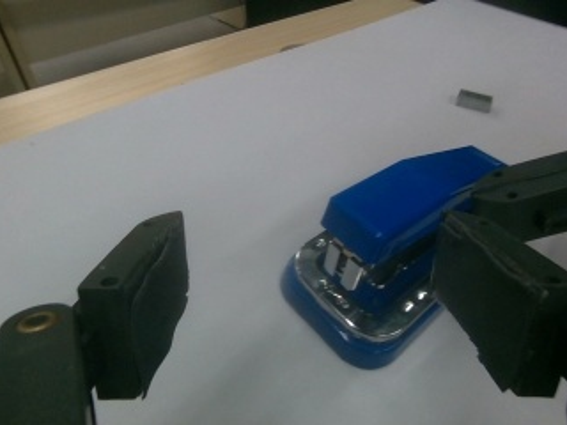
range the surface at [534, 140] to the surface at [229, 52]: 27.6 cm
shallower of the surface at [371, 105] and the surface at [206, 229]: The surface at [206, 229]
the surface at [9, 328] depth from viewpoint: 6.4 cm
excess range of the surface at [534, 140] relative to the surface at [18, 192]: 6.6 cm
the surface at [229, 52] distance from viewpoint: 38.1 cm
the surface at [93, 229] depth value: 18.7 cm
